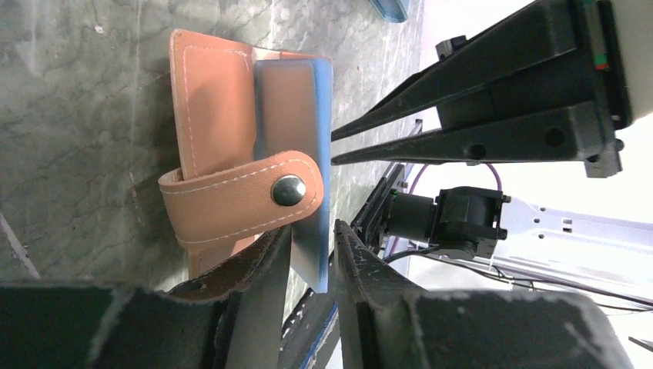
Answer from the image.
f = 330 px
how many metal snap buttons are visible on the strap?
There is one snap button visible on the strap.
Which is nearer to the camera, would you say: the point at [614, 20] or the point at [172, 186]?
The point at [172, 186] is closest.
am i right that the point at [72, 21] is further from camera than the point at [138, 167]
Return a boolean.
False
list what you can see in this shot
A tan wallet-like item with a snap strap and a light blue inner part, black gripper fingers, a second black robot gripper, some cables and a grey marbled surface.
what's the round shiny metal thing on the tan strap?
a snap button
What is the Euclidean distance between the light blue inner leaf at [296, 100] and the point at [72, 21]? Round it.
Close to 7 centimeters.
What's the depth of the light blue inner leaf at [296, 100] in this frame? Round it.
It's roughly 12 centimeters from the lens.
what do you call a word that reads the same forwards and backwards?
It's called a palindrome.
